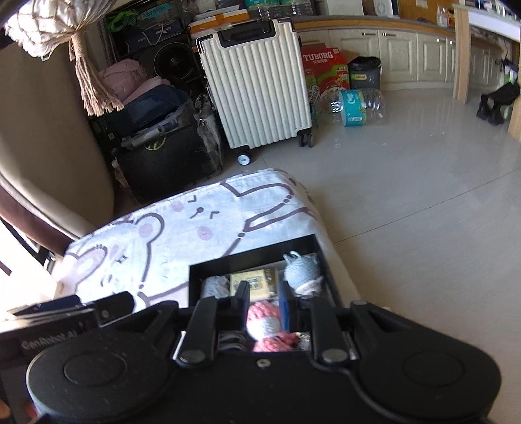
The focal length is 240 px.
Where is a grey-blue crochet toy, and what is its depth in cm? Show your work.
Position in the image: (302, 276)
Edge pixels: (284, 273), (320, 272)
Size in the image = √((320 - 284)² + (273 - 272)²) = 36 px
True size ≈ 5.2 cm
Distance = focal length × true size / size in the image = 240 × 5.2 / 36 = 34.7 cm
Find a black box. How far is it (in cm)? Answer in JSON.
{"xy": [306, 245], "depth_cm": 36.7}
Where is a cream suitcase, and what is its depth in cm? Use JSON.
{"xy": [252, 62], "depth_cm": 69.3}
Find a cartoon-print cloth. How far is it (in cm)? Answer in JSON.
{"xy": [143, 253], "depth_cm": 49.5}
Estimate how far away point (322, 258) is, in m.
0.329
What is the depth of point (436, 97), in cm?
117.2
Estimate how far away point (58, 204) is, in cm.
50.8
